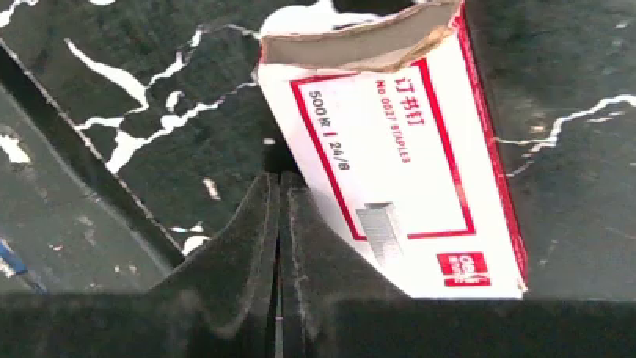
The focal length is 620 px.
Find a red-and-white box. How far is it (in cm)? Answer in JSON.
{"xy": [377, 104], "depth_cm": 11.6}
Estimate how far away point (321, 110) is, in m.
0.121
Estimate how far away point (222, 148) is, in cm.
15.1
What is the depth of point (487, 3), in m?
0.108
